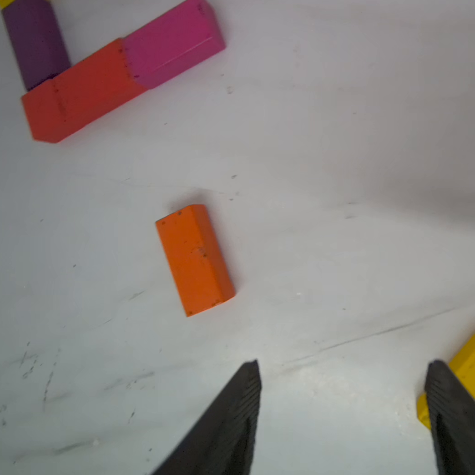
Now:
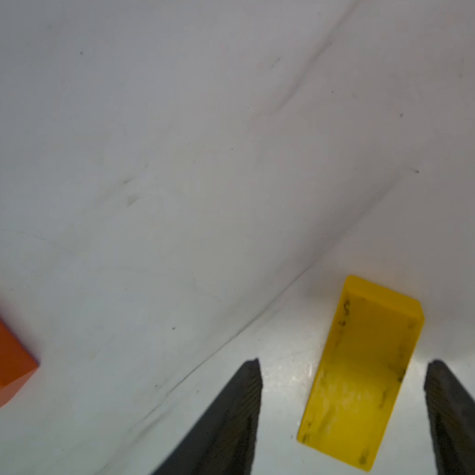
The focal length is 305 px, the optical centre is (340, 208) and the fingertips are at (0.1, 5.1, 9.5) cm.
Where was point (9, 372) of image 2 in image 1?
[226, 293]
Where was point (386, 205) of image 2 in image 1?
out of view
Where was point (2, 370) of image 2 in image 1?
[224, 290]
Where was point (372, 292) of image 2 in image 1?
out of view
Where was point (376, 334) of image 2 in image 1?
out of view
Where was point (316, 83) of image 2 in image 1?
out of view
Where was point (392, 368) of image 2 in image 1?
out of view
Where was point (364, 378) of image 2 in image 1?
out of view
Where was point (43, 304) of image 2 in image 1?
[255, 256]
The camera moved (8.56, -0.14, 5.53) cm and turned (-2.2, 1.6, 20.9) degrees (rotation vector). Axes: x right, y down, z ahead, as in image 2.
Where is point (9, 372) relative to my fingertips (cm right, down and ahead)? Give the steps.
Match in image 1: (226, 293)
Lens distortion: small
Corrected for the turn = (226, 293) rotated by (2.2, -1.6, -20.9) degrees = (254, 318)
Disparity in x = 254 − 9 = 245 px
Pixels from centre = 254 − 340 = -86 px
Depth = (focal length × move right − pixels from centre × move ahead) ÷ disparity = (305 × 8.56 − (-86) × 5.53) ÷ 245 = (2610.8 − (-475.58)) ÷ 245 = 3086.38 ÷ 245 = 12.6 cm
Right of the camera ≈ -13.7 cm
Down from the camera ≈ 6.4 cm
Offset = (right, down, depth) − fingertips = (-13.7, 6.4, 12.6) − (0.1, 5.1, 9.5) = (-13.8, 1.3, 3.1) cm
Would the fingertips close on that exact spot? no
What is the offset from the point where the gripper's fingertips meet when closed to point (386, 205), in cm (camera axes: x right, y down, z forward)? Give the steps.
Match in image 1: out of view, so can't triangulate
Depth ≈ 11.3 cm
Right of the camera = (x − centre x) × depth ÷ focal length = (386 − 340) × 11.3 ÷ 305 = 1.7 cm
Down from the camera = (y − centre y) × depth ÷ focal length = (205 − 208) × 11.3 ÷ 305 = -0.1 cm
Offset = (right, down, depth) − fingertips = (1.7, -0.1, 11.3) − (0.1, 5.1, 9.5) = (1.6, -5.2, 1.8) cm
Would the fingertips close on that exact spot? no
